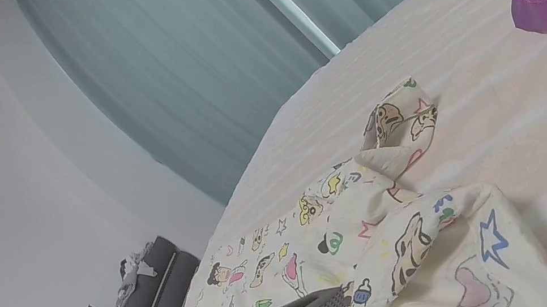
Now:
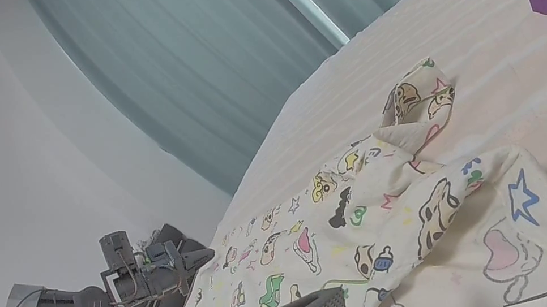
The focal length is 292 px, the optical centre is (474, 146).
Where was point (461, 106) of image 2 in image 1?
[443, 128]
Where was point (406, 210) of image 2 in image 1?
[383, 243]
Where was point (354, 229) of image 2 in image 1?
[335, 258]
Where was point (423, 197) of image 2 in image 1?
[399, 230]
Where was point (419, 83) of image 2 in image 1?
[401, 104]
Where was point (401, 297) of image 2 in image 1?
out of view
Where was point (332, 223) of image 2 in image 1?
[319, 248]
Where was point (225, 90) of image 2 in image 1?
[217, 102]
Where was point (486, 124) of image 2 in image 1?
[464, 150]
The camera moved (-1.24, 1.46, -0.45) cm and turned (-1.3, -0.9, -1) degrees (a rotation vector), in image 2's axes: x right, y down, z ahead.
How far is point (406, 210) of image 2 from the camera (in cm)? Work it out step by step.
Same point in image 1: (383, 243)
Lens distortion: too large to triangulate
Depth by eye: about 18.1 cm
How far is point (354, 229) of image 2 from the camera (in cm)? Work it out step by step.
Same point in image 1: (335, 258)
Lens distortion: too large to triangulate
Depth by eye: about 22.8 cm
